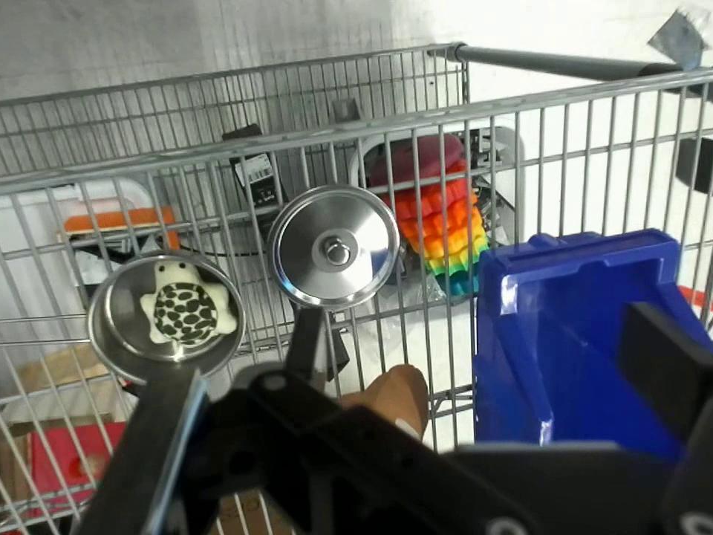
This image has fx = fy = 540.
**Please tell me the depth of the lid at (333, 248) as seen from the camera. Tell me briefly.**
In this image, the depth of the lid at (333, 248) is roughly 16.1 inches.

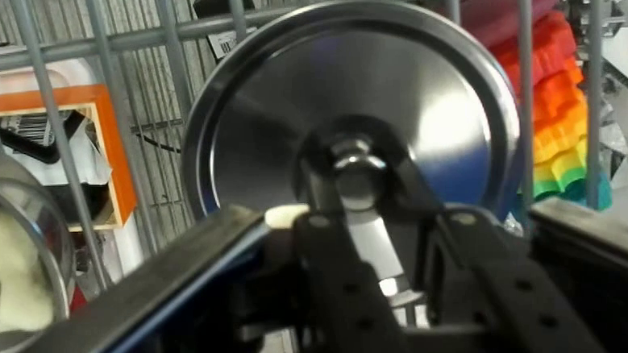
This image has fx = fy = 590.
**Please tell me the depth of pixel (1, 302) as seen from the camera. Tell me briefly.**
In this image, the depth of pixel (1, 302) is roughly 6.6 inches.

